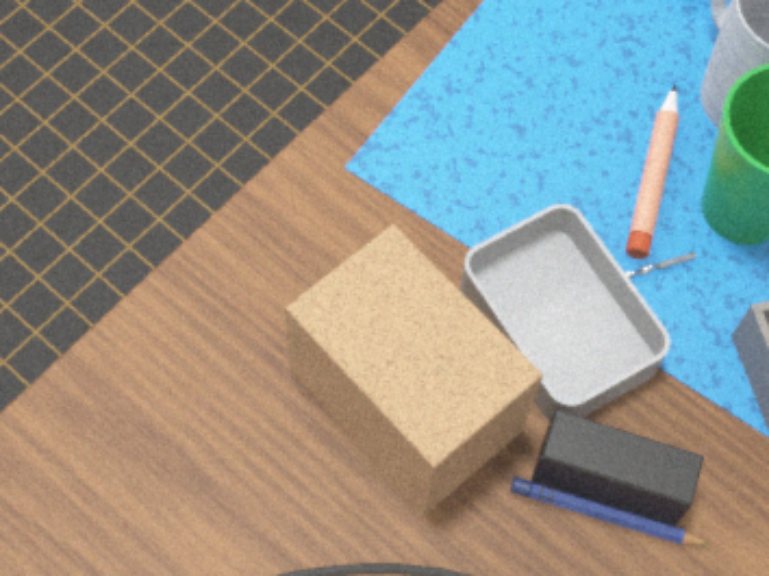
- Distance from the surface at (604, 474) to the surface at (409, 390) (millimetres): 118
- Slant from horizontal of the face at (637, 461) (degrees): 0
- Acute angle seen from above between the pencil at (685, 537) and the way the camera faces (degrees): 76
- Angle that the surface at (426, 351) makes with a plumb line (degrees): 90
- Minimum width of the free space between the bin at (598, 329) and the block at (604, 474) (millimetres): 8
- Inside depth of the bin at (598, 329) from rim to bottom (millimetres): 29
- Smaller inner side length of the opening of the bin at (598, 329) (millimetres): 73
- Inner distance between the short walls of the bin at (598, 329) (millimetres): 106
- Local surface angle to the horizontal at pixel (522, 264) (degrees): 0
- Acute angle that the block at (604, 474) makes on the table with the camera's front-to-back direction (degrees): 75
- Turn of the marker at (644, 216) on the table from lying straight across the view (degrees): 75
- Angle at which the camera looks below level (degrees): 65
